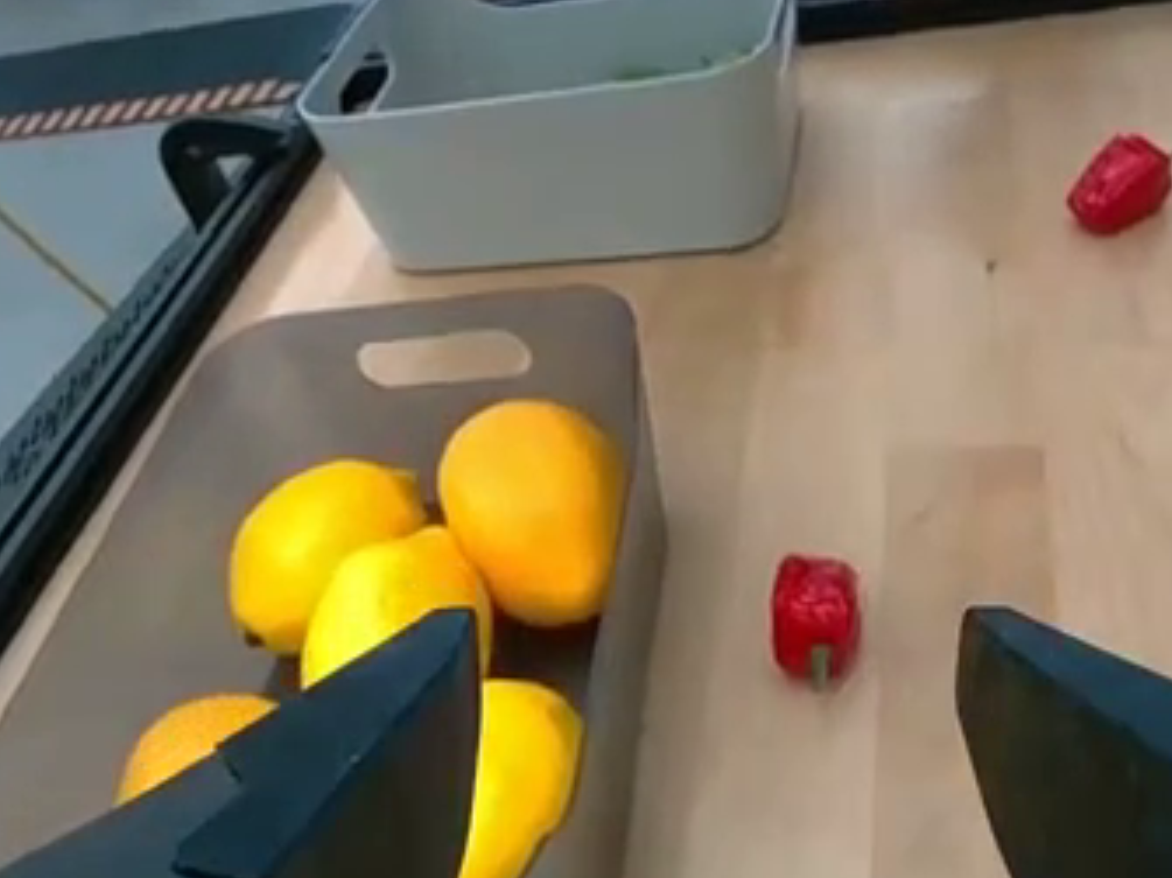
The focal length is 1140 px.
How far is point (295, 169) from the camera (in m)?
0.574
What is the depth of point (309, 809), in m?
0.067
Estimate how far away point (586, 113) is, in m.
0.415
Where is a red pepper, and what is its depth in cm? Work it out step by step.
Location: (813, 589)
Edges: (815, 557), (815, 687)
Apparent size = 687 - 557 = 130 px
Physical size ~ 3.5 cm
Distance from the camera = focal length * physical size / apparent size = 1140 * 3.5 / 130 = 30.7 cm
